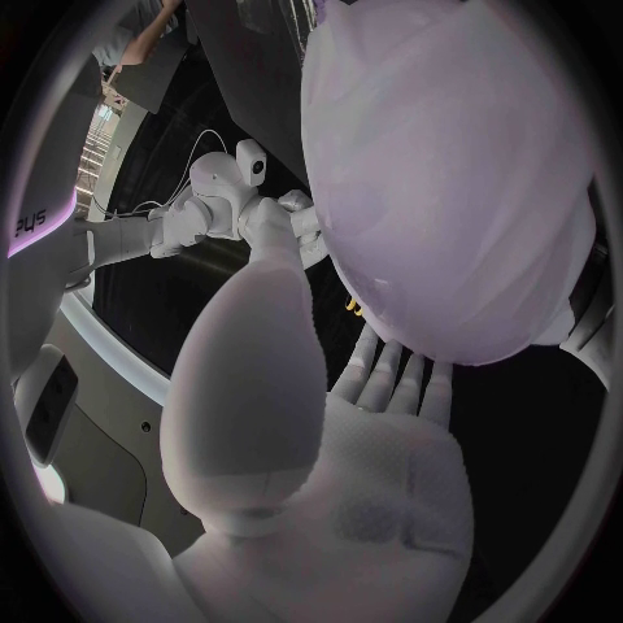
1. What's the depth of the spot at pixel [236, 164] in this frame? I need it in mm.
204
